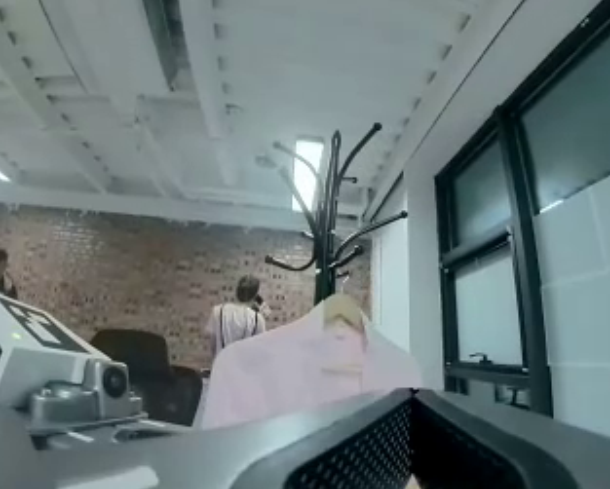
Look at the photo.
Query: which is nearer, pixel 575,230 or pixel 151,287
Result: pixel 575,230
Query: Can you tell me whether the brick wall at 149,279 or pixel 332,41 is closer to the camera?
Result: pixel 332,41
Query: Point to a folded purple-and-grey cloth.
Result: not in the image
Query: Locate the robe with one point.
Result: 283,349
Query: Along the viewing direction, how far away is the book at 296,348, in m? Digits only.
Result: book not visible
